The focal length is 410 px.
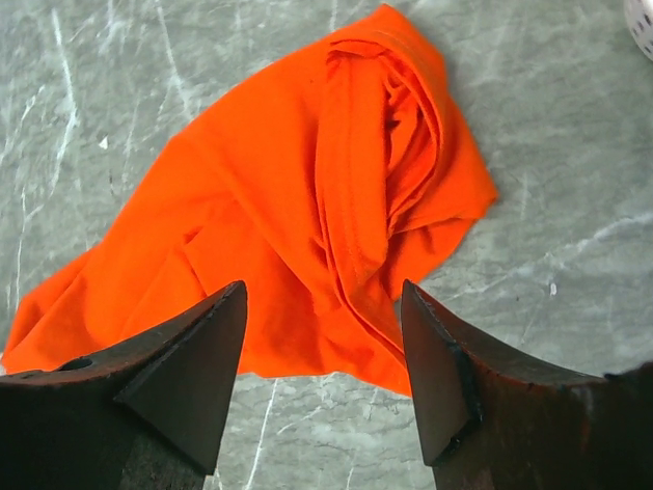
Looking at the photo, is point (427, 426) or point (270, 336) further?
point (270, 336)

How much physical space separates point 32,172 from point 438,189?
0.370 m

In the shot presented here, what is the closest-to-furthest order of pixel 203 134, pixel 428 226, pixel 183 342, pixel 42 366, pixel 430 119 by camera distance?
pixel 183 342, pixel 430 119, pixel 428 226, pixel 203 134, pixel 42 366

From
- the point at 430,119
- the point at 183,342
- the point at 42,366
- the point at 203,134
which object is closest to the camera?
the point at 183,342

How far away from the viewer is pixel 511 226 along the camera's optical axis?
25.1 centimetres

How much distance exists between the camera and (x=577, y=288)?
0.793 feet

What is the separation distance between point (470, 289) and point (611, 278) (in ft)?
0.264

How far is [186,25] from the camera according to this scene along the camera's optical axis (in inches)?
12.37

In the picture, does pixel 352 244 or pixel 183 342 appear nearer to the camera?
pixel 183 342

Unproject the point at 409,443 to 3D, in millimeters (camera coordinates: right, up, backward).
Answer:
(59, -140, -286)

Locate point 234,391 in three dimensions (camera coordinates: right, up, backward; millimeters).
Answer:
(-74, -118, -330)

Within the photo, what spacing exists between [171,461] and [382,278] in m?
0.196

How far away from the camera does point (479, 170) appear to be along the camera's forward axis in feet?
0.790

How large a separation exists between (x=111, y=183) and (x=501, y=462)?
1.213ft

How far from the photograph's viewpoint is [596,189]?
0.234 m

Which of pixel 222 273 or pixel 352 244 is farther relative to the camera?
pixel 222 273

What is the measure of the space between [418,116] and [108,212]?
27.5 cm

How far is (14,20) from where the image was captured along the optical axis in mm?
372

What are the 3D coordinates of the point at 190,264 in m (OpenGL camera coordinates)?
(-0.100, -0.014, -0.302)

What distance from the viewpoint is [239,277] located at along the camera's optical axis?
0.272m

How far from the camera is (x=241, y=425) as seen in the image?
1.087 ft

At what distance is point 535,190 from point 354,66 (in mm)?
135

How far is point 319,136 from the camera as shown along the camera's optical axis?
0.859 feet
